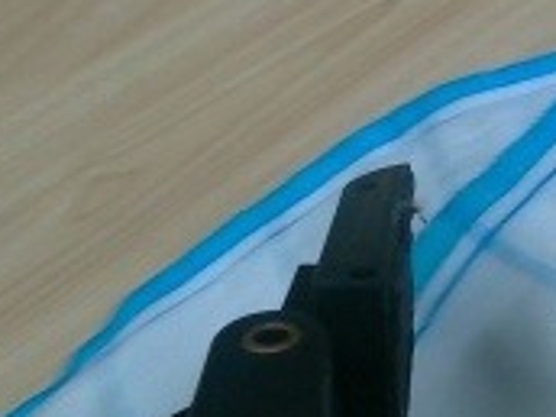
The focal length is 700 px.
Prompt: Determine the distance from point [350, 341] to point [344, 117]. (in cm) Just the number.
Response: 12.7

Prompt: Checking: how far is point [483, 208] from my camera right now? (in cm) Just the number.
Response: 16.9

Prompt: Is it point [357, 227] or point [266, 140] that's closer to the camera?
Response: point [357, 227]

Prompt: Find the distance between point [353, 59] and the camera. (in cm) Just the number.
Response: 20.7

Prompt: Is point [350, 341] nearer than 5 centimetres to the camera or not?
Response: no

Prompt: How far into the scene is point [331, 192], counting from the camera? (in cm) Just the number.
Response: 18.5

Prompt: Tell me if point [344, 117] is beyond 9 centimetres from the camera.
Response: yes

